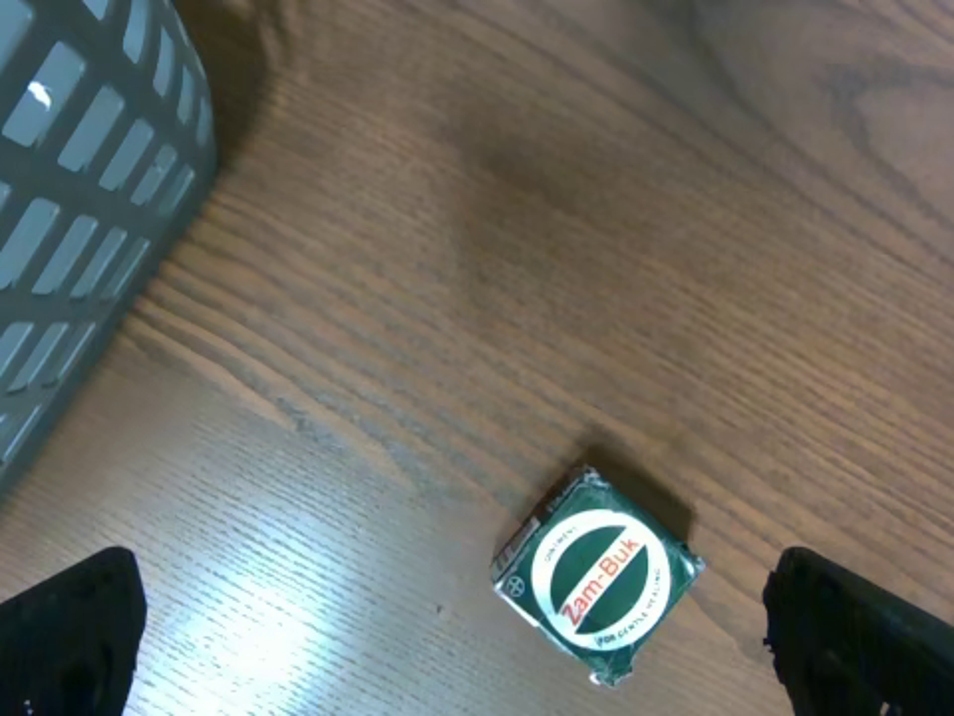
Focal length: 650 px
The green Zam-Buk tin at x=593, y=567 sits 18.3 centimeters from the gripper's fingertips.
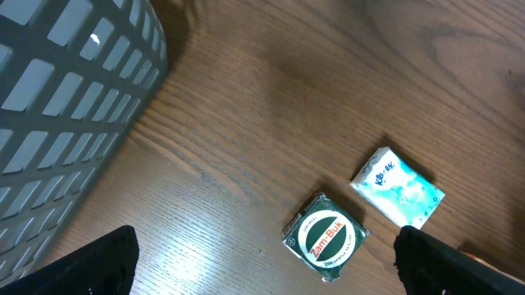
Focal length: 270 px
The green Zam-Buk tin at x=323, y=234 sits 18.3 centimeters from the gripper's fingertips.
